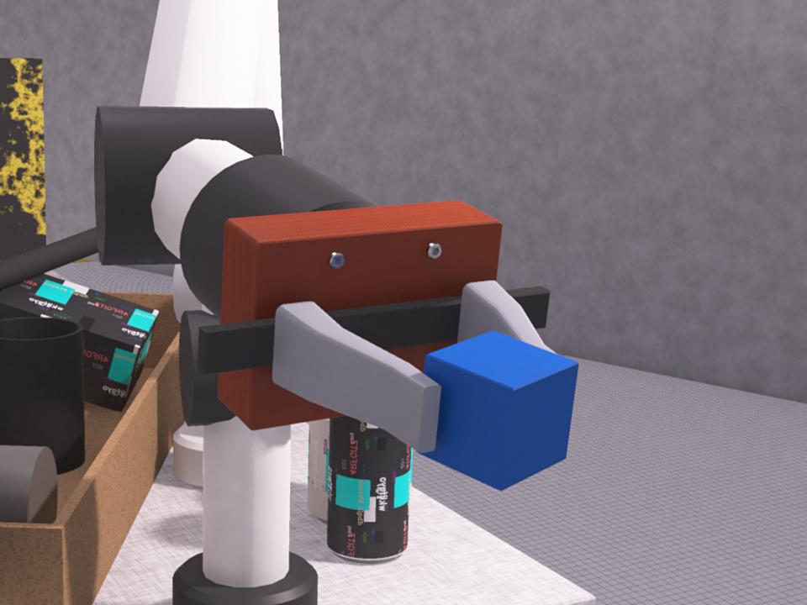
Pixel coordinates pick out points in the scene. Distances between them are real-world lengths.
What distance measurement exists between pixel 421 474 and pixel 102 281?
2.353 m

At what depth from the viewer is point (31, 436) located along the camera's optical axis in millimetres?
1023

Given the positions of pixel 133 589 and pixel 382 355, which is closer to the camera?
pixel 382 355

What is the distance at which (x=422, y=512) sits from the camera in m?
0.994

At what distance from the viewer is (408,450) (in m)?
0.899

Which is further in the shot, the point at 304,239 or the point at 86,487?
the point at 86,487

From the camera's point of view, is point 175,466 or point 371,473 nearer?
point 371,473

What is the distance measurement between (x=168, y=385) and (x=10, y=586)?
0.354m

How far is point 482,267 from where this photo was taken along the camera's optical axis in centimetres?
44.7

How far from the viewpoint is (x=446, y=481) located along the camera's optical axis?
3188 mm

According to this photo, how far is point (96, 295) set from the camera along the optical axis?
1.219 meters

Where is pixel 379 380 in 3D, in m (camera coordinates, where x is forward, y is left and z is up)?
(0.381, 0.007, -0.021)

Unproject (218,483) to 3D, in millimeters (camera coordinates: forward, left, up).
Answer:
(766, 101, -99)

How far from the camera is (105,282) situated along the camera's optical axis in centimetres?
520.7

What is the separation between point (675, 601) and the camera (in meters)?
2.585

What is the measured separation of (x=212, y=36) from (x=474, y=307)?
0.232 metres

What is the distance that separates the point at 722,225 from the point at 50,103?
290.3cm
